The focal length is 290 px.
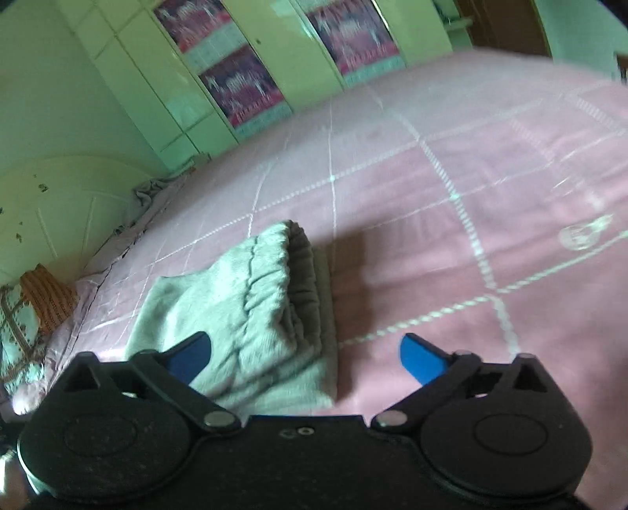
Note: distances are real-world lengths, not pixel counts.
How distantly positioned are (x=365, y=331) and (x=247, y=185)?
562mm

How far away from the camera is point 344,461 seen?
0.160 ft

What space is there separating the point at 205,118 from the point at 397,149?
1.78 metres

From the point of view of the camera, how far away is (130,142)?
1634 millimetres

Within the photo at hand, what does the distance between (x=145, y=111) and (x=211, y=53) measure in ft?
2.17

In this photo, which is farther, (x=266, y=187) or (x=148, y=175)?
(x=148, y=175)

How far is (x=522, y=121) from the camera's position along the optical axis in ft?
1.04

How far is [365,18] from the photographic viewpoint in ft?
4.11

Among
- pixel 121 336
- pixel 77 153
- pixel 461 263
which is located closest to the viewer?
pixel 461 263

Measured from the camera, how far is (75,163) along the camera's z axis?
3.862ft

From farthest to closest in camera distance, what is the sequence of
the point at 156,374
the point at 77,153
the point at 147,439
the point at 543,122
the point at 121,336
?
the point at 77,153 → the point at 121,336 → the point at 543,122 → the point at 156,374 → the point at 147,439

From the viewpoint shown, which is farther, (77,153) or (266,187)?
(77,153)

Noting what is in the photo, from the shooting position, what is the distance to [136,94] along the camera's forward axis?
156.7cm

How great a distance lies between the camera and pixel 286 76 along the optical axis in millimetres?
1553

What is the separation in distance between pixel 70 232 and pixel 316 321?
1.48 m

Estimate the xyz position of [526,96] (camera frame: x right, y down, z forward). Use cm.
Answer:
(39.1, -31.3, 35.4)

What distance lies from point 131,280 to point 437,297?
77.1 cm

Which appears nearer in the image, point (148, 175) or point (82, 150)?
point (82, 150)

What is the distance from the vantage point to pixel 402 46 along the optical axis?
1.36m

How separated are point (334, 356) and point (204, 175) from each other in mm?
1125

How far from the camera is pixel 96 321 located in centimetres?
68.1

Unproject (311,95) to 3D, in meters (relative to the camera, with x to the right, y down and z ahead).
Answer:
(0.007, -1.099, 1.636)

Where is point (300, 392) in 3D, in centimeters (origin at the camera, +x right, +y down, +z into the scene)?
(-0.7, 9.0, 20.3)
